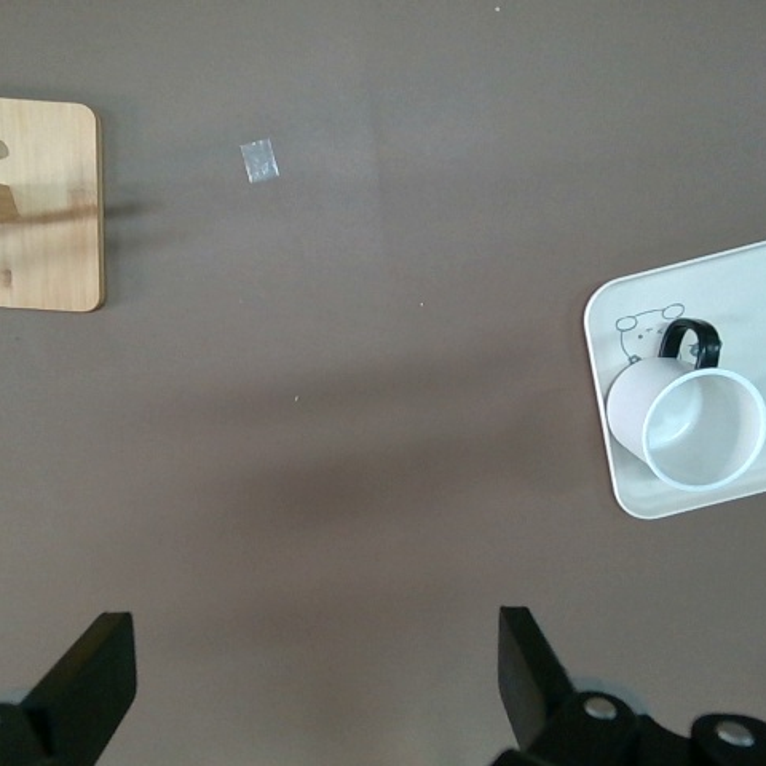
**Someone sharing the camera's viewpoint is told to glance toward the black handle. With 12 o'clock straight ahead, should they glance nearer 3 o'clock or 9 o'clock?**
3 o'clock

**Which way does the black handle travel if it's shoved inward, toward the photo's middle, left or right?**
left

